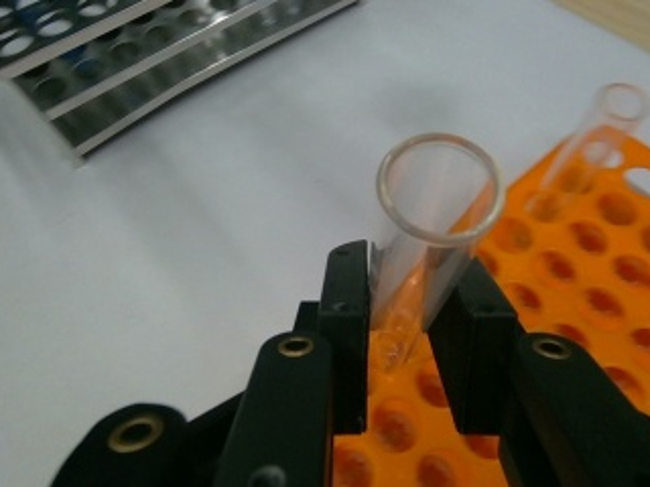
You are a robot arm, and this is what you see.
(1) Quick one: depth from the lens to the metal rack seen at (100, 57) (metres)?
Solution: 0.259
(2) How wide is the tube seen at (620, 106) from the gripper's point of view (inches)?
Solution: 0.7
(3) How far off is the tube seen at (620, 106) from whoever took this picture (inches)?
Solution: 5.6
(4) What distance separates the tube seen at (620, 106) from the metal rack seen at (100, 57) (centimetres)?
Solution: 27.2
